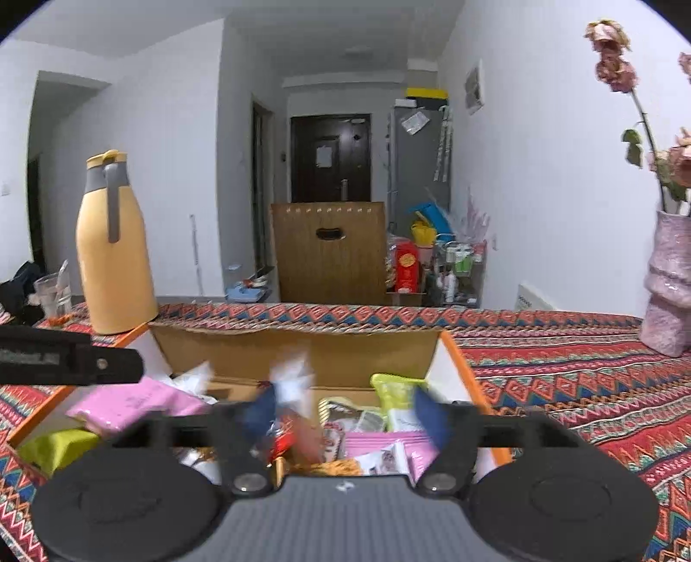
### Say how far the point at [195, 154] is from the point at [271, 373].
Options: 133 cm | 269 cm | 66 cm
269 cm

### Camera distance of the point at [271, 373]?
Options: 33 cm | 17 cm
33 cm

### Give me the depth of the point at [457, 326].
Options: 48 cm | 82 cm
48 cm

